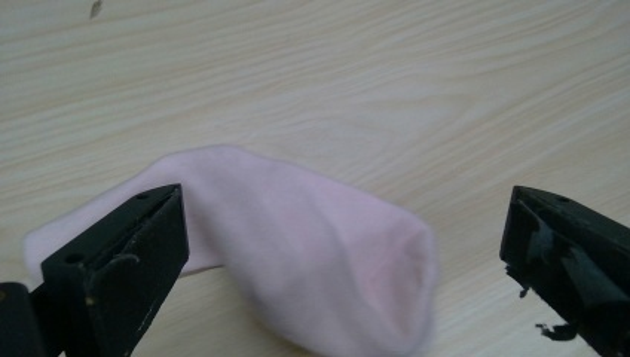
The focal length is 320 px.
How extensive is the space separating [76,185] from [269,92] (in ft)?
0.354

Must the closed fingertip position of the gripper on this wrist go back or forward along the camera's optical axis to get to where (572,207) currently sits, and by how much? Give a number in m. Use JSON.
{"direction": "back", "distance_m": 0.039}

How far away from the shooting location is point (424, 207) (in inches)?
6.46

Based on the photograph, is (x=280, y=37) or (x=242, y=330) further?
(x=280, y=37)

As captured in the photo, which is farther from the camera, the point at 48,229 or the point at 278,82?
the point at 278,82

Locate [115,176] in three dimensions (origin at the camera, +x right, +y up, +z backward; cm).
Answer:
(-10.0, 0.1, -16.0)

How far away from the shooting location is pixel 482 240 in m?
0.160

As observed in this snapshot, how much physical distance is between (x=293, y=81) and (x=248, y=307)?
0.123 metres

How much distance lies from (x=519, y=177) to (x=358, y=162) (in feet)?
0.288

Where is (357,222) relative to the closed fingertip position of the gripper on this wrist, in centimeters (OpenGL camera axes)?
(1.1, -1.4, -4.6)

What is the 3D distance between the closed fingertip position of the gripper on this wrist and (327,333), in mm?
59

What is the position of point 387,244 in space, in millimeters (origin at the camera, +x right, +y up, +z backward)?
(35, -32, -156)

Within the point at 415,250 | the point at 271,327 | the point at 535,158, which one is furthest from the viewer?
the point at 535,158

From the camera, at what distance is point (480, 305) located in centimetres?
14.8

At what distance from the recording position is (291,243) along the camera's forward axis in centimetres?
14.3

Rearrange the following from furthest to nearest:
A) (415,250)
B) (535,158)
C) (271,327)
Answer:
1. (535,158)
2. (415,250)
3. (271,327)

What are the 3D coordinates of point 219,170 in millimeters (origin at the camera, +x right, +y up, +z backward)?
(-48, 4, -161)

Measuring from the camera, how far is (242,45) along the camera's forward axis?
0.636 ft

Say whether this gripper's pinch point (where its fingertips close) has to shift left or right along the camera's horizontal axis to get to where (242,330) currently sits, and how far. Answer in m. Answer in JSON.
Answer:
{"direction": "left", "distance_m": 0.041}

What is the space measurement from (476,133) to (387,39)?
0.080 meters

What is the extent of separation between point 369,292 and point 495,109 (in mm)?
131

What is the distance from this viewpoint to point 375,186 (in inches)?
6.57

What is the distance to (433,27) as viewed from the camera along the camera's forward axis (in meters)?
0.210

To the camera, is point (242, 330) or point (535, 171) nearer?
point (242, 330)

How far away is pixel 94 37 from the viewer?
0.619ft

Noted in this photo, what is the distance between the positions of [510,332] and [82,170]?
218mm

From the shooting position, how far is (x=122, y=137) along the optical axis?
6.58 inches
